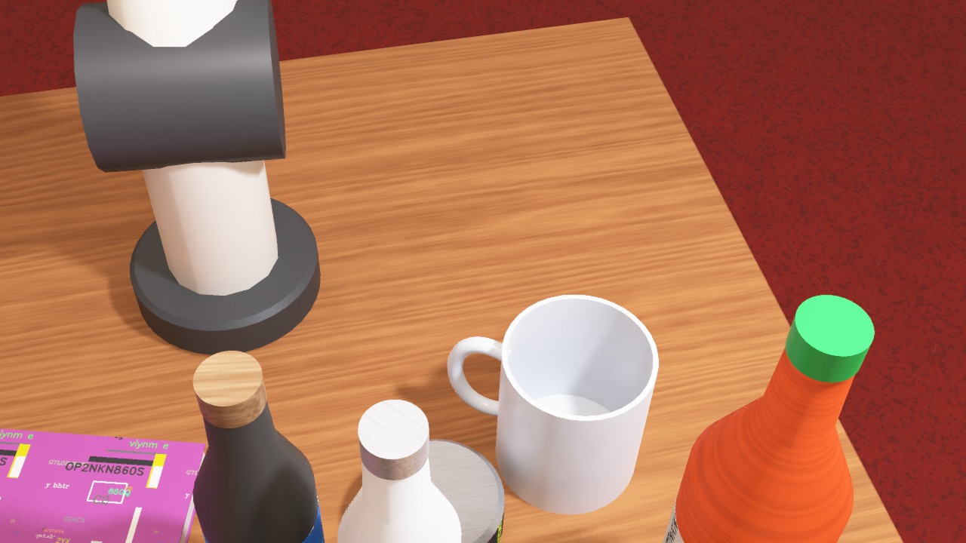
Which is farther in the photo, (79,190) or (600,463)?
(79,190)

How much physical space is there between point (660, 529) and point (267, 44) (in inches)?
14.87

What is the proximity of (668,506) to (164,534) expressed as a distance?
0.311 m

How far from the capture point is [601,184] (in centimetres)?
91.7

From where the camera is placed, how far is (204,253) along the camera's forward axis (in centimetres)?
75.4

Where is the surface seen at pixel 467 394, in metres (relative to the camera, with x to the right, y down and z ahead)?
(-0.010, 0.079, 0.737)

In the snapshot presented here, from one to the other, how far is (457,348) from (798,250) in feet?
3.929

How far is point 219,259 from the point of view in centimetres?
75.9

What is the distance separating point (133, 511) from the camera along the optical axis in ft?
2.283

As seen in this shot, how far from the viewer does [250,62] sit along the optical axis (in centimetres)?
64.9

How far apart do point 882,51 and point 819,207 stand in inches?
17.67

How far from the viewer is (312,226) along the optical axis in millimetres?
878

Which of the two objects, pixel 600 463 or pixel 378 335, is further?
pixel 378 335

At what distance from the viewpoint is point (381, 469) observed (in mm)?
485

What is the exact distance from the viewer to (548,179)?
919mm

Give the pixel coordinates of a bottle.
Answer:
[249, 461]

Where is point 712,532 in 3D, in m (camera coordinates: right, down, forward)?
(0.103, 0.117, 0.515)
